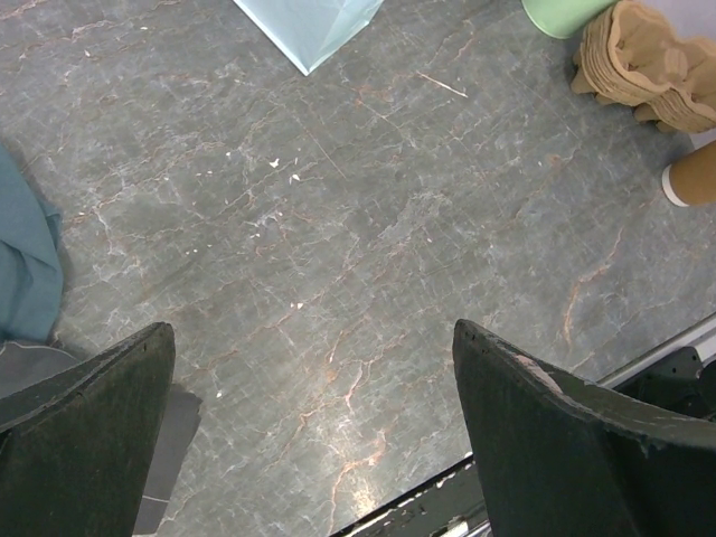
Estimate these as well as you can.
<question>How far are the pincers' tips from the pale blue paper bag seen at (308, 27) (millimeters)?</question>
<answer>391</answer>
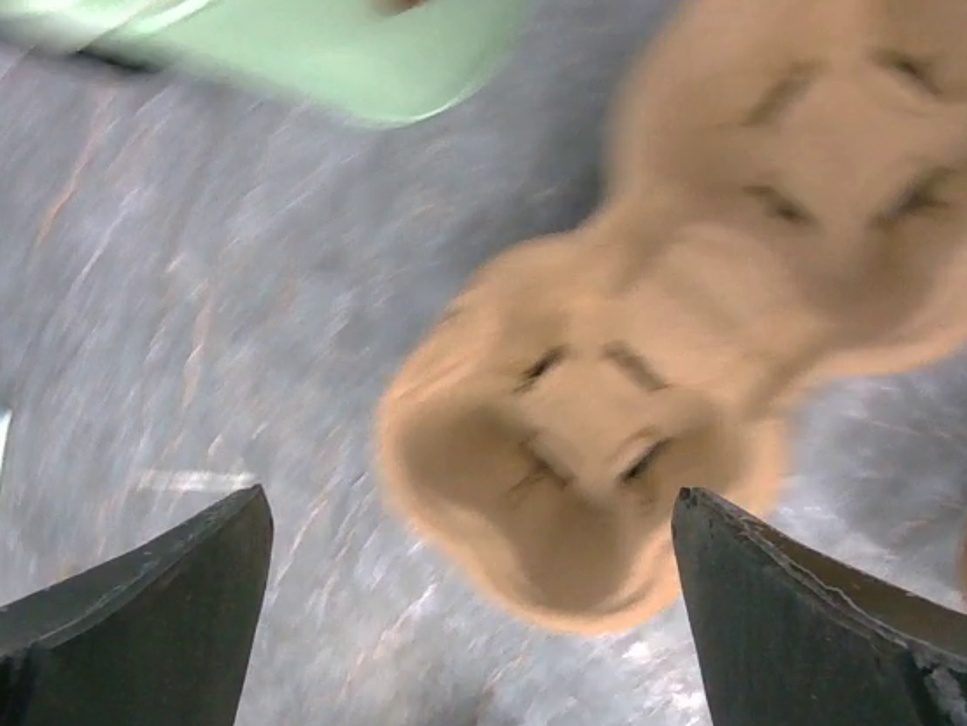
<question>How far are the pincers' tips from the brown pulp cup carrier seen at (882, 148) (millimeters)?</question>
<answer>145</answer>
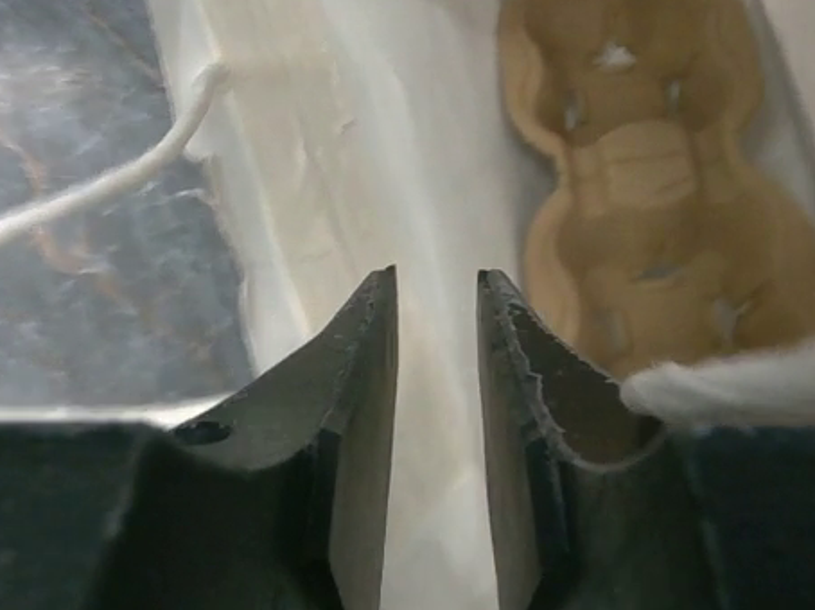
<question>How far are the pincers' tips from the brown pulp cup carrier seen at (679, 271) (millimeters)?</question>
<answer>199</answer>
